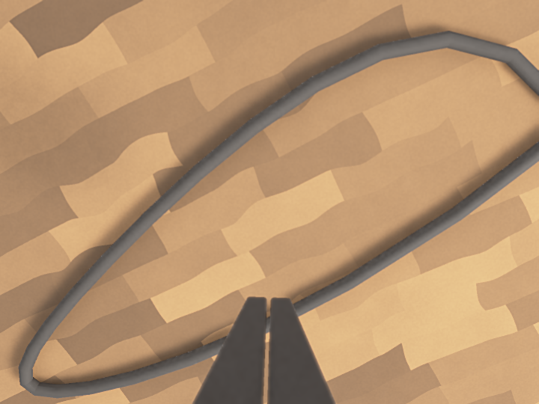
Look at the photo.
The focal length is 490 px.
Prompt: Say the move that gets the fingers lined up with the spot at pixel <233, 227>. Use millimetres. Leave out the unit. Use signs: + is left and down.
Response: [12, 0]

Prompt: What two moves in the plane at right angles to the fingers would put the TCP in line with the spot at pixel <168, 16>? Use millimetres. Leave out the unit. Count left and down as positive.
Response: [28, -63]

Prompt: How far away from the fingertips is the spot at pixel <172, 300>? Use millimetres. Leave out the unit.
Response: 66

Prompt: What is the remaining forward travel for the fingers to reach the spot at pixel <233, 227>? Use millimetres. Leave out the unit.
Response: 51

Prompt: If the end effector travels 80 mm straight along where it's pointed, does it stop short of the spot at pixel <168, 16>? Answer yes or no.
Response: No

